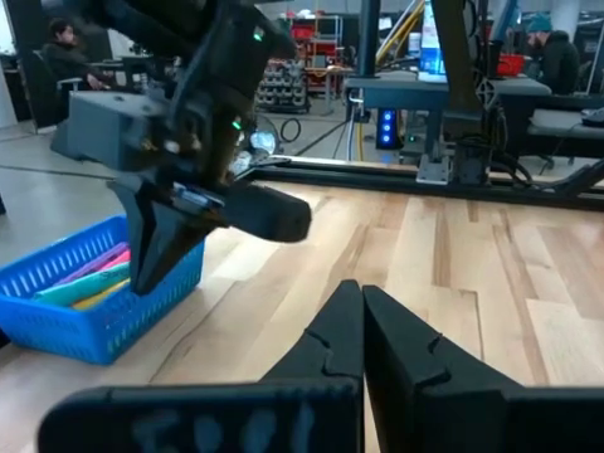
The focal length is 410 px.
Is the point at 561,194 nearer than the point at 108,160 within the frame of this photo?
No

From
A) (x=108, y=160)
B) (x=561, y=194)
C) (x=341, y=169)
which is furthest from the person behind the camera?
(x=341, y=169)

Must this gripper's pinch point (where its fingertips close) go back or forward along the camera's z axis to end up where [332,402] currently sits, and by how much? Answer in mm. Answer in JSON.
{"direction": "back", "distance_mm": 73}

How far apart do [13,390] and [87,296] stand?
0.083m

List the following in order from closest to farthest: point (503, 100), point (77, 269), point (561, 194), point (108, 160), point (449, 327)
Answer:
1. point (108, 160)
2. point (449, 327)
3. point (77, 269)
4. point (561, 194)
5. point (503, 100)

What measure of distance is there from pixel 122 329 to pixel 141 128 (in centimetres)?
16.6

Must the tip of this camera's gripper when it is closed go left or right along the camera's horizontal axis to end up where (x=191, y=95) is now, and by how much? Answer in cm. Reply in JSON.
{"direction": "left", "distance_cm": 8.3}

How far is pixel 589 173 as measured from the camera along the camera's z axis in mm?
555

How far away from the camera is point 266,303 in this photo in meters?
0.372

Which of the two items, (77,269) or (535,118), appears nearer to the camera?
(77,269)

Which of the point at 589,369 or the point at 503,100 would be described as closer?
the point at 589,369

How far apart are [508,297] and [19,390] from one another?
0.396m

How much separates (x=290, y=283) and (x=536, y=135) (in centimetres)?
72.8

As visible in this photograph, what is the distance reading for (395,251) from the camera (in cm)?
46.3

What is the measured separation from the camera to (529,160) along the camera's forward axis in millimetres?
876

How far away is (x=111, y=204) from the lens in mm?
2856

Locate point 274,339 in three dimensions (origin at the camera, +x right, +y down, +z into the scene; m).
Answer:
(-0.021, 0.090, 0.326)

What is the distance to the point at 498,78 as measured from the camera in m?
1.005

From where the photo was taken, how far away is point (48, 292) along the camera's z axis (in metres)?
0.334

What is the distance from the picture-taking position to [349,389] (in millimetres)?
37

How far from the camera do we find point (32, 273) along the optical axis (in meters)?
0.345

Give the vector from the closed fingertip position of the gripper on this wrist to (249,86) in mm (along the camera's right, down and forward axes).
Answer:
(-51, -113, 165)

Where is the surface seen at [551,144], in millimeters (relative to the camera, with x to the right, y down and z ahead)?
(538, -177, 840)

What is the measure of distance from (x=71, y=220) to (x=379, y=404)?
2.896 meters

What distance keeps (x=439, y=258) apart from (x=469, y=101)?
252mm

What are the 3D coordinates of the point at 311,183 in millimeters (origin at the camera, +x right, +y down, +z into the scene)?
(17, -73, 695)

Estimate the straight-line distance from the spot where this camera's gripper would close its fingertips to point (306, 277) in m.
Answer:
0.307
